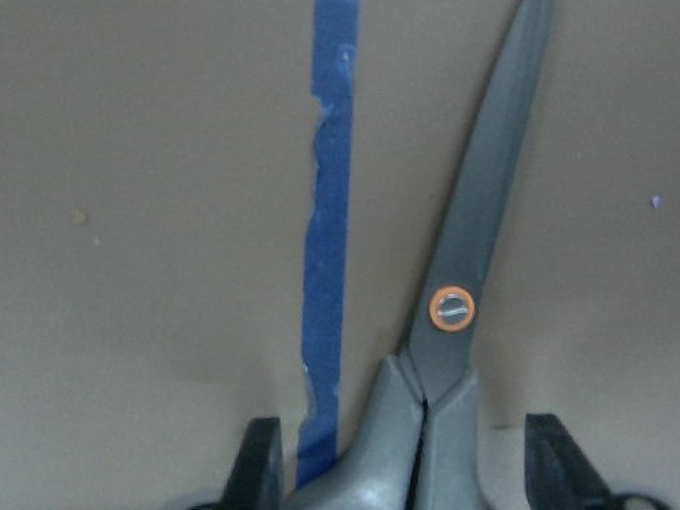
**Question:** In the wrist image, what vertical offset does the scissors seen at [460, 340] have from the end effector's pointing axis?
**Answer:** 0.031 metres up

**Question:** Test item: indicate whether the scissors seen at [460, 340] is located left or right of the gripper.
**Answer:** right

